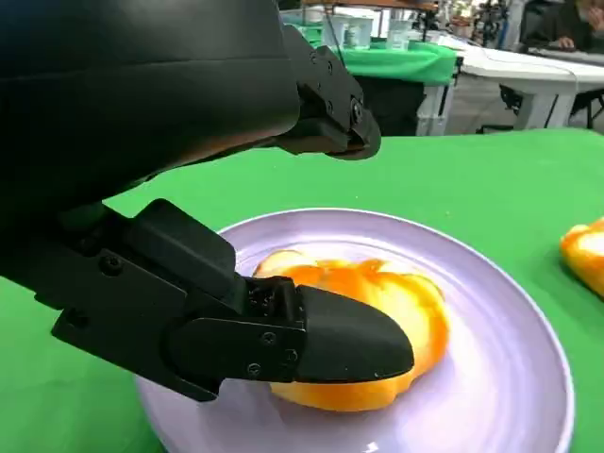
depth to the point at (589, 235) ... 0.25 m
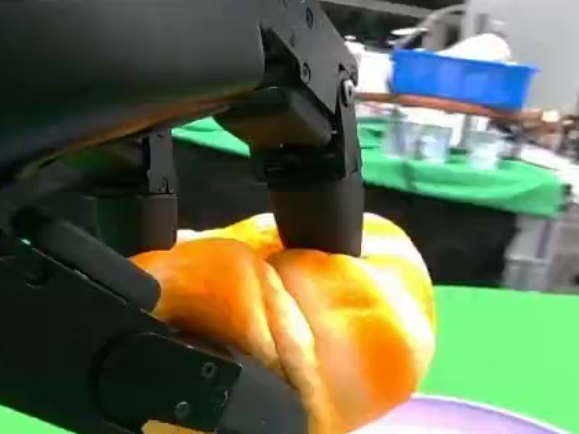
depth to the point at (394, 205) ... 0.84 m
